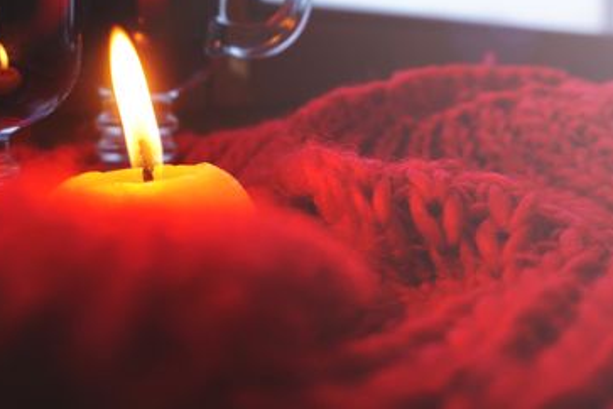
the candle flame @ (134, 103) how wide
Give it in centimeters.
0.9 cm
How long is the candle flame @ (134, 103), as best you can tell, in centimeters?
3.5 cm
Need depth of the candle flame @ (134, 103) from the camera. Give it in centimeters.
23.3 cm
